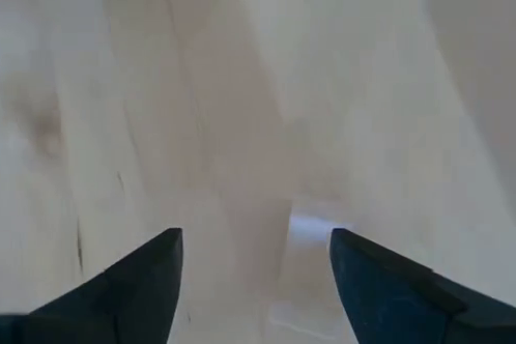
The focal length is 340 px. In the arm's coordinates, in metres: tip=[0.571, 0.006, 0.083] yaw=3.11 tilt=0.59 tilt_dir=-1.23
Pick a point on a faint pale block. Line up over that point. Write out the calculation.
Faint pale block: pixel (303, 271)
Spot straight below the gripper: (281, 245)
Offset right in the image ≈ 0.011 m
Offset up in the image ≈ -0.014 m
Image right, in the arm's axes = (cos(yaw), sin(yaw)) = (cos(3.11), sin(3.11)) = (-1.000, 0.032)
Image up, in the arm's axes = (-sin(yaw), cos(yaw)) = (-0.032, -1.000)
Move = offset right × image right + offset up × image up = 0.011 × (-1.000, 0.032) + (-0.014) × (-0.032, -1.000) = (-0.011, 0.014) m
Target = tip + move = (0.571, 0.006) + (-0.011, 0.014) = (0.560, 0.020) m
Length of the move = √((-0.011)² + 0.014²) = 0.018 m
Lined up already (within 0.02 m)? 0.018 < 0.02, so yes
